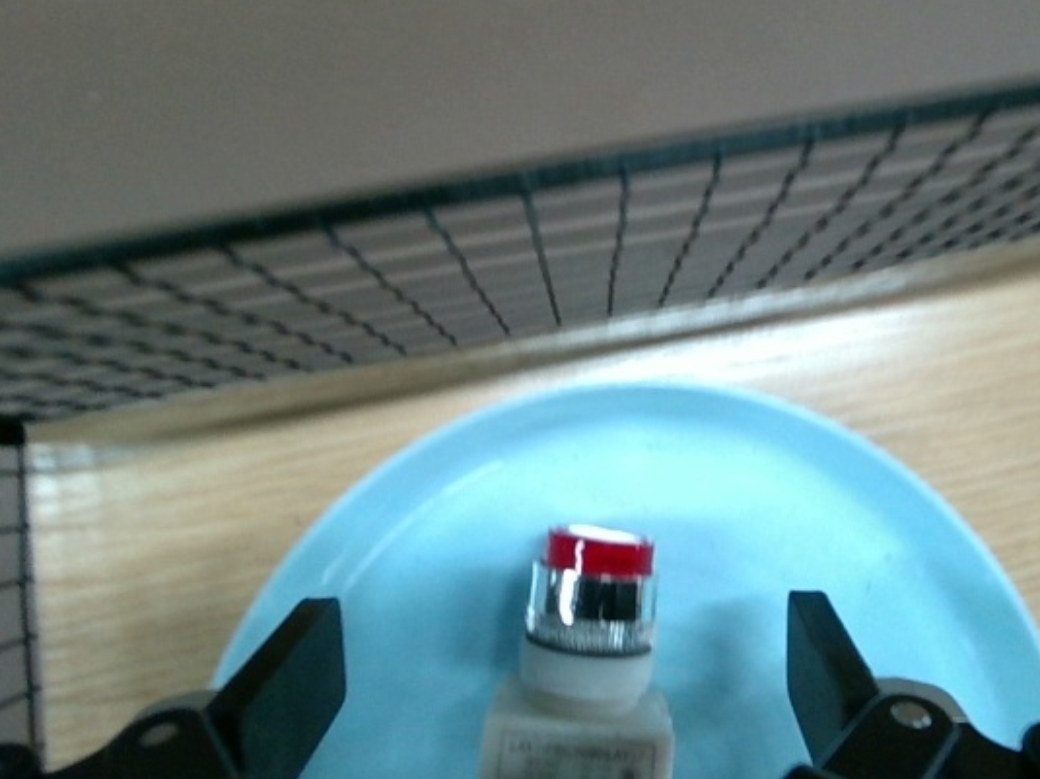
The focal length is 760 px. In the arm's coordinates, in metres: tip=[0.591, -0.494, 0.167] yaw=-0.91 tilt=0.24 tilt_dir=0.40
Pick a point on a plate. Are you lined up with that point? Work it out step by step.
Plate: pixel (762, 502)
Spot straight below the gripper: (569, 611)
Gap right in the picture ≈ 0.047 m
Gap up in the picture ≈ 0.022 m
Picture right, in the arm's axes = (cos(yaw), sin(yaw)) = (cos(-0.91), sin(-0.91)) = (0.614, -0.790)
Picture up, in the arm's axes = (-sin(yaw), cos(yaw)) = (0.790, 0.614)
Move = gap right * picture right + gap up * picture up = 0.047 * (0.614, -0.790) + 0.022 * (0.790, 0.614) = (0.046, -0.024) m
Goal = tip + move = (0.591, -0.494) + (0.046, -0.024) = (0.637, -0.518) m
Length of the move = sqrt(0.046^2 + (-0.024)^2) = 0.052 m
Lined up (within 0.02 m)? 0.052 >= 0.02, so no
